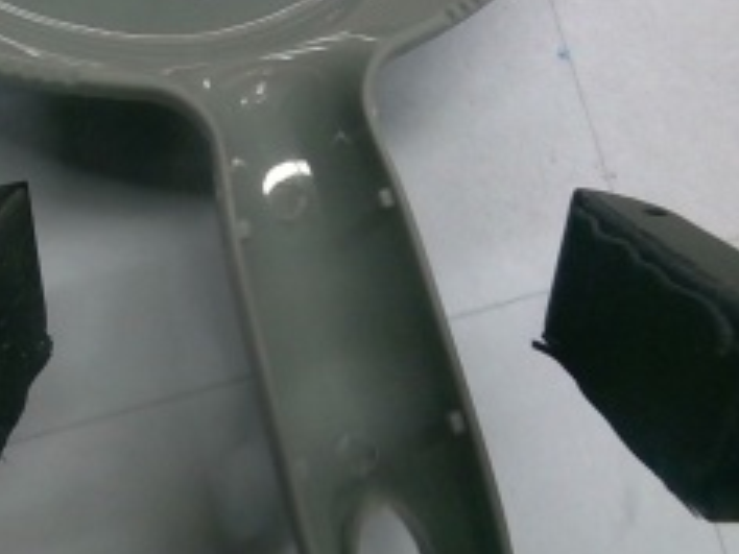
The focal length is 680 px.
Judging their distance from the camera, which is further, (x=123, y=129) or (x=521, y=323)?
(x=521, y=323)

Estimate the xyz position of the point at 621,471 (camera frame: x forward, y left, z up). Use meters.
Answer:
(0.148, -0.051, -0.040)

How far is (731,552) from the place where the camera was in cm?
15.3

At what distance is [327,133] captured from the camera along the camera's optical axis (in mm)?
105

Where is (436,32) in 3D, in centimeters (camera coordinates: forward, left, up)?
(13.4, -1.2, 4.6)

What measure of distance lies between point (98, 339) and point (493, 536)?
72 mm

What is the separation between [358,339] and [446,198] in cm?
5.0

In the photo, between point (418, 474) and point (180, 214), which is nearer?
point (418, 474)

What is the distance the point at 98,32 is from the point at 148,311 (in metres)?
0.054

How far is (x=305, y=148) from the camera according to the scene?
0.341 ft

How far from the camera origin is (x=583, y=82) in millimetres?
161

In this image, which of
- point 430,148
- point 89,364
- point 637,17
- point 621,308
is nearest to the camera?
point 621,308

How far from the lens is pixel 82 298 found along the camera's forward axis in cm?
11.6

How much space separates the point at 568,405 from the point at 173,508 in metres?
0.082

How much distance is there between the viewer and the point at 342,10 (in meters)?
0.139

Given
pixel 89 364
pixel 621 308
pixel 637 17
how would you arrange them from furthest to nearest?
pixel 637 17, pixel 89 364, pixel 621 308

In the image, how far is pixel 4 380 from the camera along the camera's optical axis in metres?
0.081

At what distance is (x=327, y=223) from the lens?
0.361 feet

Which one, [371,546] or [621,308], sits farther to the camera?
[371,546]

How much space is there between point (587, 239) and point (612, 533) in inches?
2.97

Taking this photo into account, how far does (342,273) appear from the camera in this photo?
108 millimetres

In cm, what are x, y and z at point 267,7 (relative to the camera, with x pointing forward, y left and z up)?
(13.6, 2.1, 5.4)

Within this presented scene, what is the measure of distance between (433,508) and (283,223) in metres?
0.048
